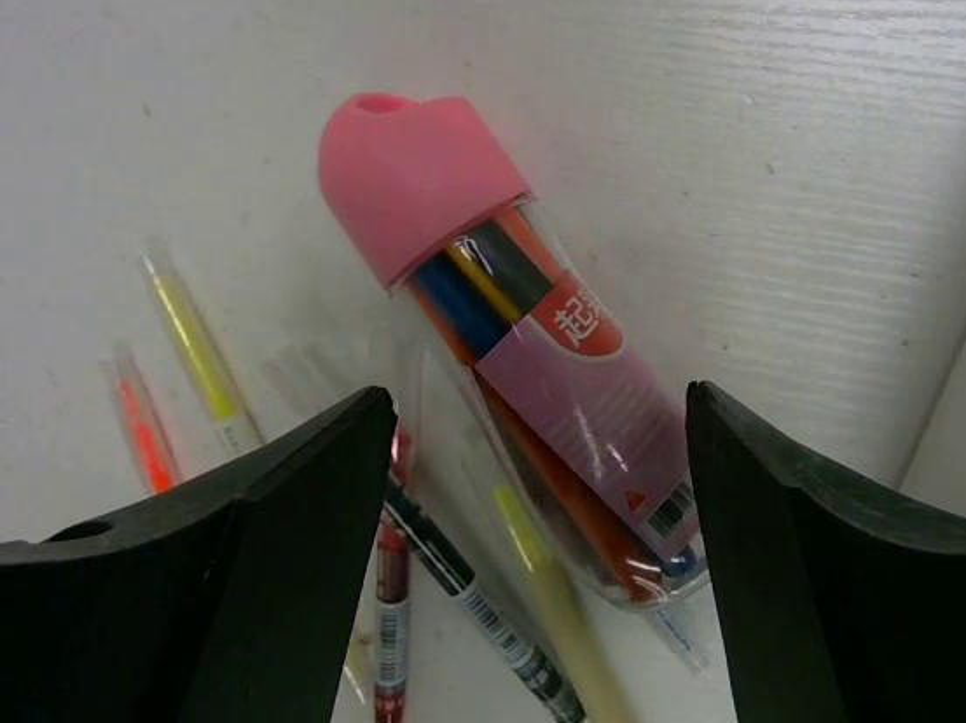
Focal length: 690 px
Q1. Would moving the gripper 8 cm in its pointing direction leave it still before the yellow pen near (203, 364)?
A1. no

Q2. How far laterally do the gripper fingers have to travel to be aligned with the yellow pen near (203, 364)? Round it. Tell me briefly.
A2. Roughly 10 cm left.

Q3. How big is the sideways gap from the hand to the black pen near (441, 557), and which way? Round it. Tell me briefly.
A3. It comes to 3 cm left.

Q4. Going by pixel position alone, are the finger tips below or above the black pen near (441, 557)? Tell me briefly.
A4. The finger tips appear above the black pen near (441, 557) in the picture.

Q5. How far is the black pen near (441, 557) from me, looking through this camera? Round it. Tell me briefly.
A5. 19 cm, roughly.

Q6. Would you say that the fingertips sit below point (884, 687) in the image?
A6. No.

